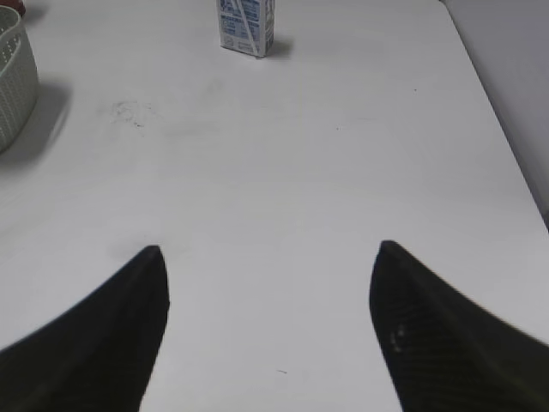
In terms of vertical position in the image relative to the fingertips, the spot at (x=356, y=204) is further up.
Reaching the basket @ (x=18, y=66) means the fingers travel 24.6 centimetres to the left, 1.1 centimetres up and 34.3 centimetres forward.
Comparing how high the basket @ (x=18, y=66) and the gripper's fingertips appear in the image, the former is higher.
